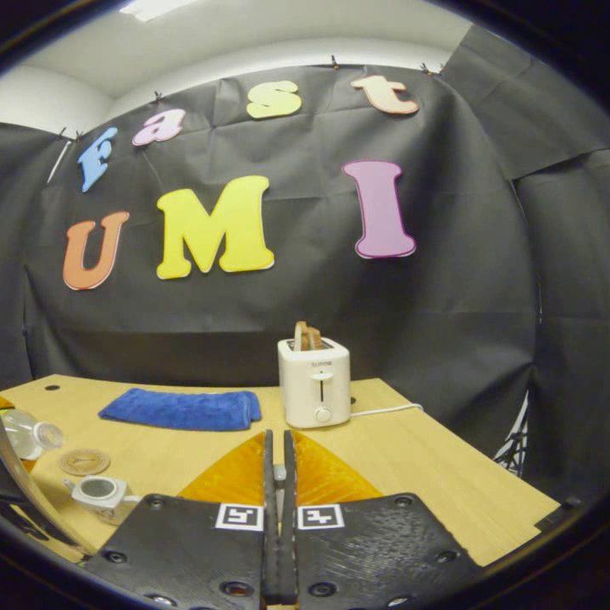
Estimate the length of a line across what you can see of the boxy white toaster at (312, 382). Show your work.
Actual size ≈ 13.1 cm
Opposite edges: (280, 384), (349, 381)
Size in the image = √((349 − 280)² + (384 − 381)²) = 69 px
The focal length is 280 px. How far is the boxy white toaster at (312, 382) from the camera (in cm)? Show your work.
Depth = focal length × actual size ÷ size in the image = 280 × 13.1 ÷ 69 = 53.2 cm
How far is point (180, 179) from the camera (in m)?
0.757
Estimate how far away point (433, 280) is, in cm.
63.4
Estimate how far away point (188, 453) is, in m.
0.415
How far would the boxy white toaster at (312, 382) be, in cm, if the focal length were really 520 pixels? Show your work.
Depth = focal length × actual size ÷ size in the image = 520 × 13.1 ÷ 69 = 98.7 cm
